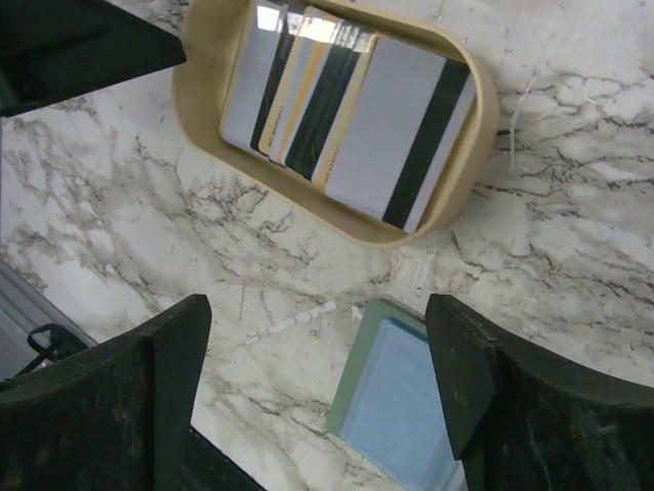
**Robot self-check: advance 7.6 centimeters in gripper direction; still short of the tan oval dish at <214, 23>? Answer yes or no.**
yes

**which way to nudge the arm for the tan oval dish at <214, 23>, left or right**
left

